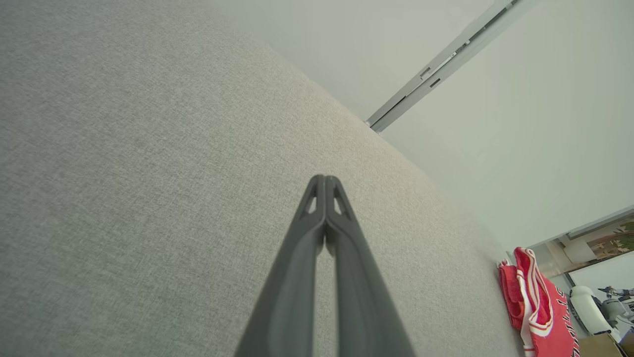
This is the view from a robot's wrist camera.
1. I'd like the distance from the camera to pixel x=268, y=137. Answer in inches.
10.8
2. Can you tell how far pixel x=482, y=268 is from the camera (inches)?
17.7
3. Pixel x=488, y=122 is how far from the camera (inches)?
32.3
